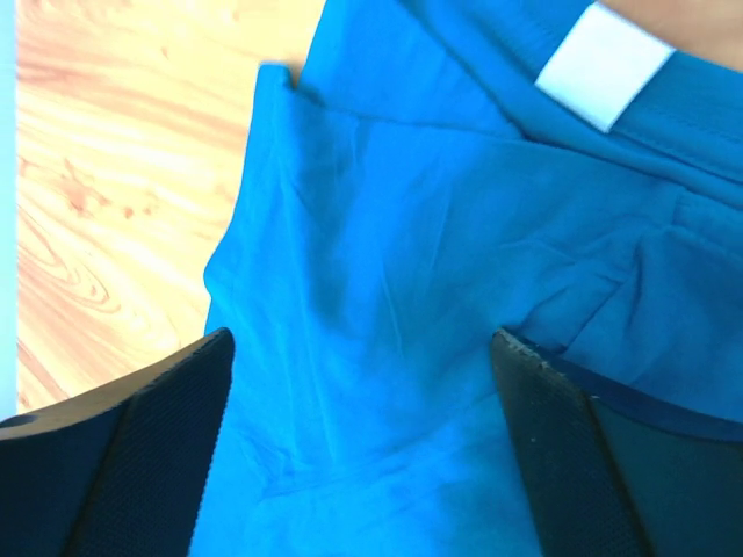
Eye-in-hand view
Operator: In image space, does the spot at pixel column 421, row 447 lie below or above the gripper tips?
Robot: In the camera image, the spot at pixel column 421, row 447 is below the gripper tips.
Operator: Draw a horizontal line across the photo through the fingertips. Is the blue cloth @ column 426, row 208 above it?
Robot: Yes.
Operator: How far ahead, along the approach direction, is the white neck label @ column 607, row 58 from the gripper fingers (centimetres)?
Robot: About 4.2 cm, forward only.
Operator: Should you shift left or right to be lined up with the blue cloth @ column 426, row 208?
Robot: Should be right.
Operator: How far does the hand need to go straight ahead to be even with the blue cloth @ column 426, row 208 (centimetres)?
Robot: Approximately 4.0 cm.
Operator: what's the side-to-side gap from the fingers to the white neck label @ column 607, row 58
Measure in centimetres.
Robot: 6.7 cm to the right.
